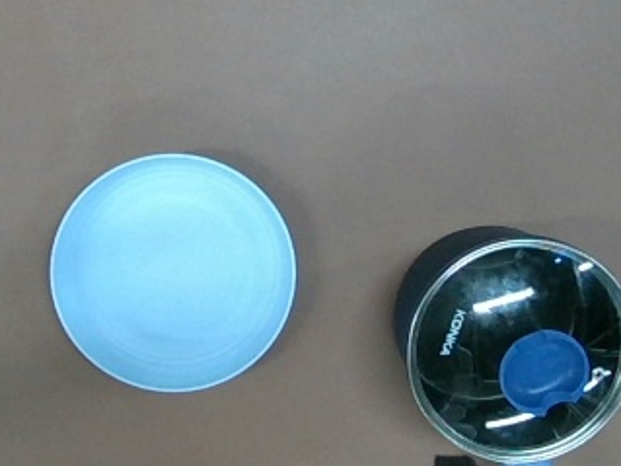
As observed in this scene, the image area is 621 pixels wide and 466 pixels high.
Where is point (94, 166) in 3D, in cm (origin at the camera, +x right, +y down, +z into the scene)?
(-18.1, -5.6, 61.7)

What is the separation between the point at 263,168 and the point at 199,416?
0.22 metres

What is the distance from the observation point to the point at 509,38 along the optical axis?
61.9 centimetres

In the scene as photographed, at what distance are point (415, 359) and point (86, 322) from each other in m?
0.27

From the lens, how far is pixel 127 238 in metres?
0.62

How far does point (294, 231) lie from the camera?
2.089ft

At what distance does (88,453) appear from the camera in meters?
0.65

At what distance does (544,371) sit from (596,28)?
0.29 meters

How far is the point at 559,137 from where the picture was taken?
0.63 metres

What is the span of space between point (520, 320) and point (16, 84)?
0.43 m

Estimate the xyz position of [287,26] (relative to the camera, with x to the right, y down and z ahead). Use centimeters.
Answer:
(-2.0, -16.8, 60.7)

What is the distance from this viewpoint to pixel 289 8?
604 mm

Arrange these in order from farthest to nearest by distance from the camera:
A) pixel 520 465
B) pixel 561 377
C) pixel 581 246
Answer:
pixel 581 246, pixel 520 465, pixel 561 377

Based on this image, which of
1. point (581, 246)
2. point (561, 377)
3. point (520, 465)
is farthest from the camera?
point (581, 246)

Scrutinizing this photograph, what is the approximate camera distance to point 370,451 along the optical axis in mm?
665

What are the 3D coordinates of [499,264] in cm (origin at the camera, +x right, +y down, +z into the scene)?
(13.1, 2.1, 53.8)

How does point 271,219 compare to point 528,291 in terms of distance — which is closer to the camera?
point 528,291

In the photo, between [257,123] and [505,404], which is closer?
[505,404]

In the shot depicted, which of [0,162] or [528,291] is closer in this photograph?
[528,291]

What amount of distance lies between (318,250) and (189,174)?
0.12 m

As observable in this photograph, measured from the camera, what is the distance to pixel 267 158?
2.048 ft

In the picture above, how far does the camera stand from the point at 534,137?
2.079 ft

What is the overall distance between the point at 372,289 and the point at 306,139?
0.14 m
